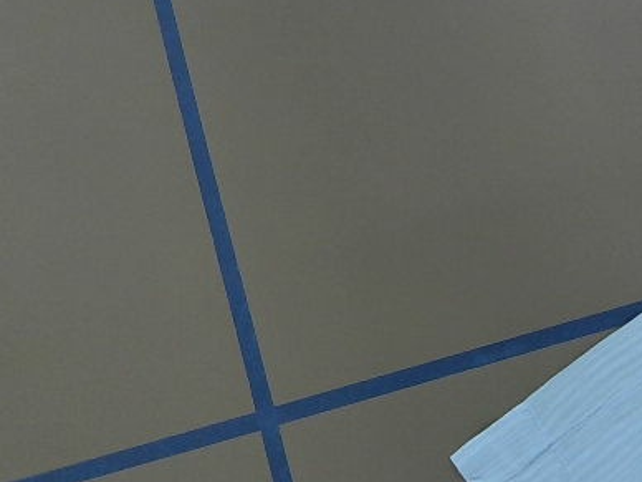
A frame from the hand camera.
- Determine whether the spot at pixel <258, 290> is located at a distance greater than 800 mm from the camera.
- No
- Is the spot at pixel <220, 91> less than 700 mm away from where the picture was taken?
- Yes
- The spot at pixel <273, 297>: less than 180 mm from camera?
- No
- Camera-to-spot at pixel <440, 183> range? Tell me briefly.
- Roughly 427 mm from the viewpoint.
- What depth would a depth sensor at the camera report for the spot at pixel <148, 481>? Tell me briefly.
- Its depth is about 420 mm.
